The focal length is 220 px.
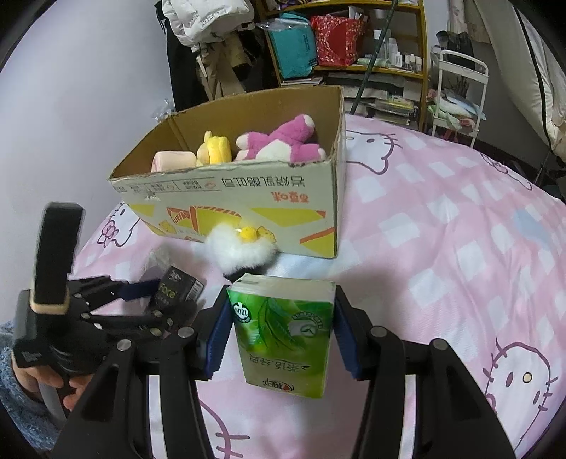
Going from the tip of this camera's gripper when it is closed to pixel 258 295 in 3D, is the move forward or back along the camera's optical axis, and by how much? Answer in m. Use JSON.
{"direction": "back", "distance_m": 0.031}

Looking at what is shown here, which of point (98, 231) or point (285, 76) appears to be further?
point (285, 76)

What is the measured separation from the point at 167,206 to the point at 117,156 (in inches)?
41.83

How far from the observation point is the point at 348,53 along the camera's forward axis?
0.640 meters

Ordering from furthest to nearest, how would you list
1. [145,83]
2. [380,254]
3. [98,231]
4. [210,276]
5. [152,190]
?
[145,83], [98,231], [210,276], [380,254], [152,190]

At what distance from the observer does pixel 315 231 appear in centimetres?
17.0

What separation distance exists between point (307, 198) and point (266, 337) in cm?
8.8

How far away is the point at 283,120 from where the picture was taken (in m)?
0.235

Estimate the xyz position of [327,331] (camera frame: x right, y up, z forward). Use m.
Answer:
(0.021, -0.044, 0.091)

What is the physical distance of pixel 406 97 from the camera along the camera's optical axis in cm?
72.4

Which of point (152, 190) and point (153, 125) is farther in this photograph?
point (153, 125)

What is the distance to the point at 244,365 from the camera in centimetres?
11.0

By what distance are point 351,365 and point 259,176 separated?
0.113 meters

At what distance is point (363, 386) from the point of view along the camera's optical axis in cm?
13.2

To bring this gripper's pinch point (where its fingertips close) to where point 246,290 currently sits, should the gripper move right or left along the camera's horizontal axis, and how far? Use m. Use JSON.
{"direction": "left", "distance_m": 0.018}

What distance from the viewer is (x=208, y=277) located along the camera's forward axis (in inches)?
8.66

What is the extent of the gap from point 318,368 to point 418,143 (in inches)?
14.00

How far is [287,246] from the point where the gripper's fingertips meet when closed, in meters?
0.075

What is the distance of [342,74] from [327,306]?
104.0 cm

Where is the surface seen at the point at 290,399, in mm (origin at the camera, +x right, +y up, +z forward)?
(7, -133, 138)

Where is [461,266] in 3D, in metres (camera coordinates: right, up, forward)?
(0.181, -0.032, 0.162)

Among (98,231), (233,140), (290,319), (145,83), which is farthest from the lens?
(145,83)

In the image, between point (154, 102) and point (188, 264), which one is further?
point (154, 102)

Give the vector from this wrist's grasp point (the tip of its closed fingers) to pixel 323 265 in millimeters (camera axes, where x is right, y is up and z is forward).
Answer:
(38, 7, 71)

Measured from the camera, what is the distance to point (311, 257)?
208mm

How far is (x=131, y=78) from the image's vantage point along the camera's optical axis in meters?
0.699

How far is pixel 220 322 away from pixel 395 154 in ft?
1.007
